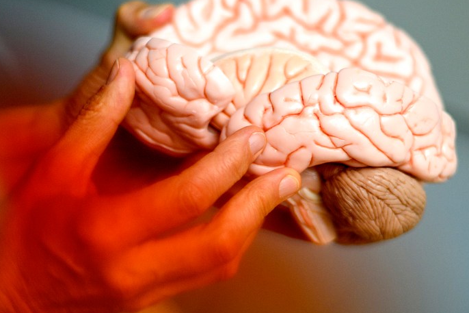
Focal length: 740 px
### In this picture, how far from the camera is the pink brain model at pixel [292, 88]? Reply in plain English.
32.5 centimeters or so.

